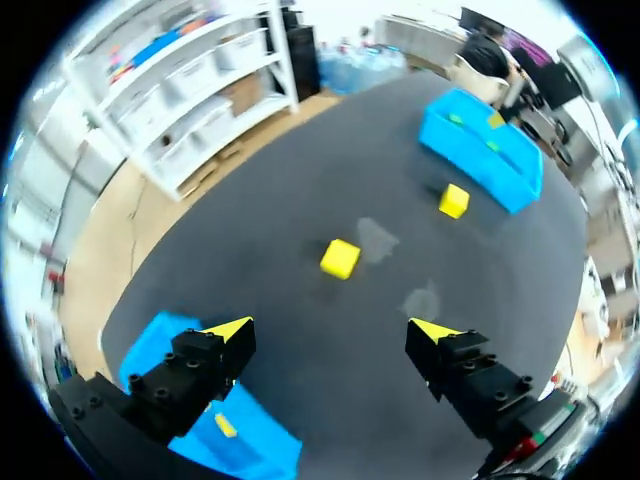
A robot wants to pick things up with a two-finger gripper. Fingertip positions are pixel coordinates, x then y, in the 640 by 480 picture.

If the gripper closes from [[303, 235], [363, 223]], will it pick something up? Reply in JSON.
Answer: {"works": false, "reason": "misses"}

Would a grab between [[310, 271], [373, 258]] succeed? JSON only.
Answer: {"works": true}

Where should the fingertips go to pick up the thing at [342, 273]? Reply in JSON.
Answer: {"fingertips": [[320, 253], [362, 271]]}

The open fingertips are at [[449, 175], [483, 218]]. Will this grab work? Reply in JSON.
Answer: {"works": false, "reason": "misses"}

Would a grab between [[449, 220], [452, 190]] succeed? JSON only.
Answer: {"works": true}

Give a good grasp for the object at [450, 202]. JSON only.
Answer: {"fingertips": [[435, 196], [466, 214]]}

